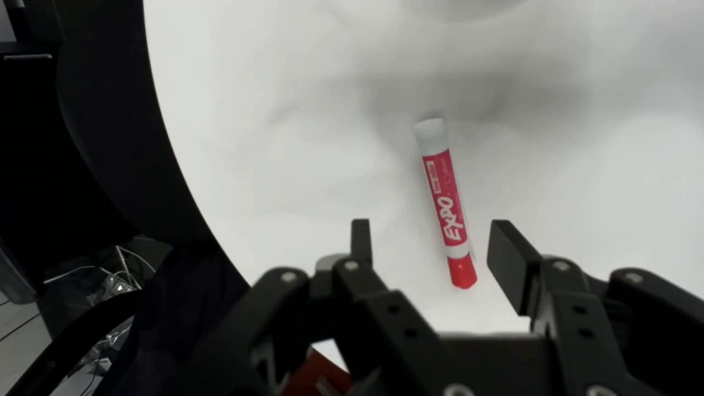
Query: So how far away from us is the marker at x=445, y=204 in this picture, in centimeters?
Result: 28.9 cm
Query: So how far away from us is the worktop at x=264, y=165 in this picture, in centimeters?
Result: 34.2 cm
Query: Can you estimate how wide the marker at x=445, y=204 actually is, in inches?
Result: 0.7 in
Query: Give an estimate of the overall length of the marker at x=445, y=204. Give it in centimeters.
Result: 13.5 cm
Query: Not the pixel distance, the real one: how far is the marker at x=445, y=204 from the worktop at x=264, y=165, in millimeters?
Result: 154 mm
